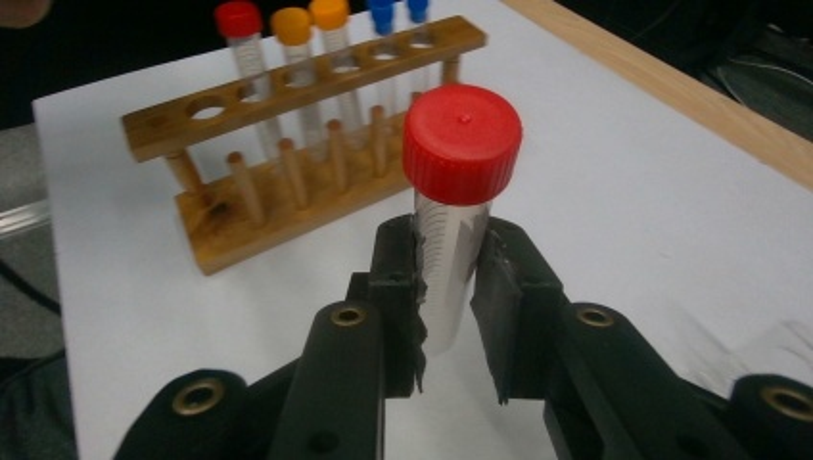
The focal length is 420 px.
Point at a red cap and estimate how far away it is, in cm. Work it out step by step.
Position in the image: (461, 125)
Opposite edges: (462, 85), (462, 204)
Size in the image = 204 - 85 = 119 px
True size ≈ 1.7 cm
Depth = focal length · true size / size in the image = 420 · 1.7 / 119 = 6.0 cm
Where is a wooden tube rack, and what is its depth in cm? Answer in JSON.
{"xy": [305, 190], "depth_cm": 27.6}
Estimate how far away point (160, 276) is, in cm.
26.8
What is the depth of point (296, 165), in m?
0.251
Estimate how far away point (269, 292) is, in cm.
26.2
